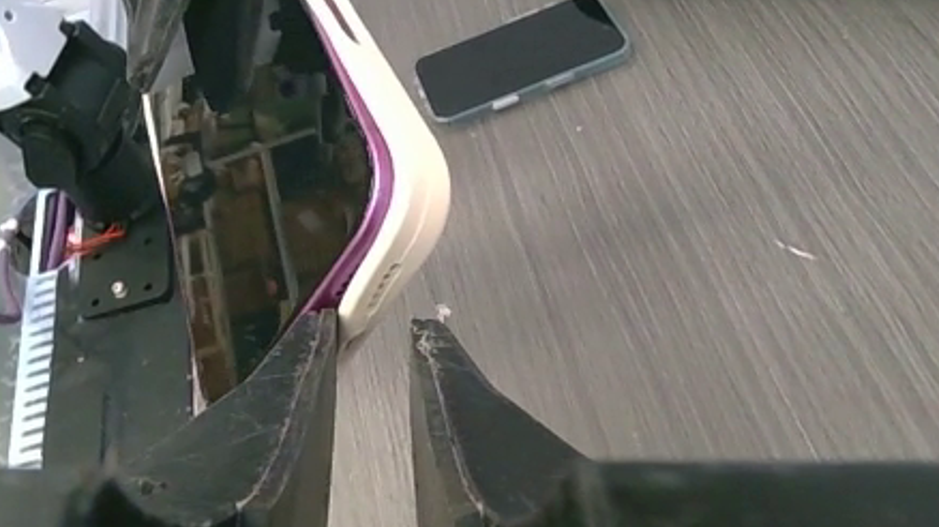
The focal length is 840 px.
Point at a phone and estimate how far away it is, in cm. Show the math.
Position in the image: (562, 43)
Opposite edges: (422, 97), (617, 23)
Span in pixels = sqrt((617 - 422)^2 + (97 - 23)^2) = 209 px
True span ≈ 15.0 cm
Depth = focal length * true span / span in pixels = 840 * 15.0 / 209 = 60.3 cm
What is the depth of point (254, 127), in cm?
21.4
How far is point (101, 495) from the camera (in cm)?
3.9
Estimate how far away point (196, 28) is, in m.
0.222
